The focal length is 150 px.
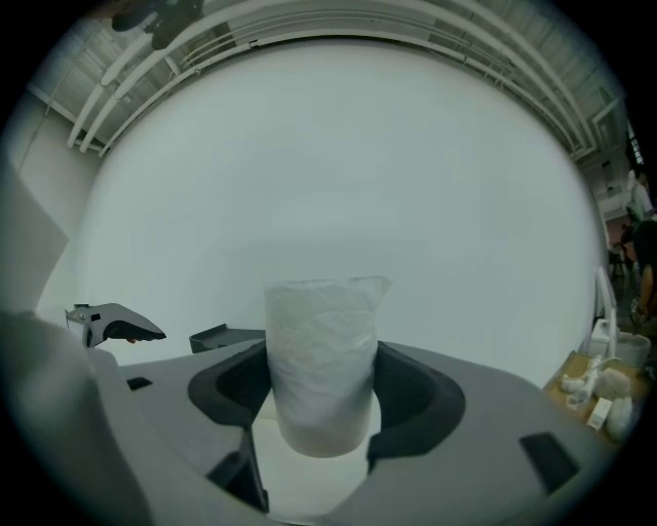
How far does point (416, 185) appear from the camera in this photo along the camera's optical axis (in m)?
0.29

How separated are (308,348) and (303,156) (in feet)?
1.16

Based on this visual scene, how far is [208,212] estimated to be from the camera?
27.9 cm

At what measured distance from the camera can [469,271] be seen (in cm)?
26.5

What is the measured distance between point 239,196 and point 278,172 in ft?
0.32

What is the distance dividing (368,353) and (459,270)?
30.6 centimetres

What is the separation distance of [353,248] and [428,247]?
0.497 feet

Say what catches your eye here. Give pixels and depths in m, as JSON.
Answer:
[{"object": "full white toilet paper roll", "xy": [321, 359], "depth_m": 0.084}]

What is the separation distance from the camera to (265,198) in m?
0.28

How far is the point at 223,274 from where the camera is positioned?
26.4 centimetres

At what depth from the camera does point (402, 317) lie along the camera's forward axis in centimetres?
25.7

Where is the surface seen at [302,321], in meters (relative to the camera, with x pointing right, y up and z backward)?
(-0.015, -0.034, -0.086)

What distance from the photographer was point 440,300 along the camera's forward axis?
0.853 ft

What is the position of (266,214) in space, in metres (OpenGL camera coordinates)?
(-0.117, 0.093, -0.278)

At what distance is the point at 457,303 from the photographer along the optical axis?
0.26 meters
